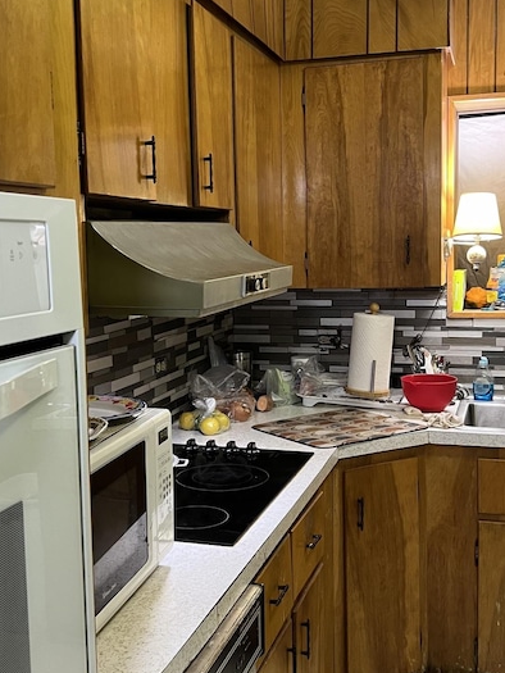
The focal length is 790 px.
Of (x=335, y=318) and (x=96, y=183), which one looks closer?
(x=96, y=183)

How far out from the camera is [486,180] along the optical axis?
125 inches

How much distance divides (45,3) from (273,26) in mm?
1974

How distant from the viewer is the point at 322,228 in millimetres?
2943

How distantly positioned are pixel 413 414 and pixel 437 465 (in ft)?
0.72

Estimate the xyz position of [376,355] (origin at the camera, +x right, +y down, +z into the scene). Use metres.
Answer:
(0.45, 0.07, 2.91)

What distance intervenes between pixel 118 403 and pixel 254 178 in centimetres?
124

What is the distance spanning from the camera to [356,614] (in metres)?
2.54

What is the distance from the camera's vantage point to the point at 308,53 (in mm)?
2842

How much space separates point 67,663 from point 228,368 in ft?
6.85

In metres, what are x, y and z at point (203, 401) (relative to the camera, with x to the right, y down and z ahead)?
(-0.16, 0.22, 2.64)

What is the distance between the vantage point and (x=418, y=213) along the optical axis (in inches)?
112

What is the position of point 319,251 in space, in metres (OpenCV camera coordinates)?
(0.25, -0.32, 2.95)

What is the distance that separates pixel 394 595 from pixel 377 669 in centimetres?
24

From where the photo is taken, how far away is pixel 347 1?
9.16 feet

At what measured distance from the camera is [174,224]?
6.48ft

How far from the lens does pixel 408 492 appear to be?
8.43 ft

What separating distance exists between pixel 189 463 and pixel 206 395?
0.60m

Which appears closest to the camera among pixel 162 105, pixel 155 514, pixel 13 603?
pixel 13 603

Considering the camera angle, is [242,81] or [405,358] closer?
[242,81]

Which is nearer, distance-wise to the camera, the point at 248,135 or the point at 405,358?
the point at 248,135

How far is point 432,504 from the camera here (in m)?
2.61

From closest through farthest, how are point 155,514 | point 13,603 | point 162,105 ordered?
1. point 13,603
2. point 155,514
3. point 162,105
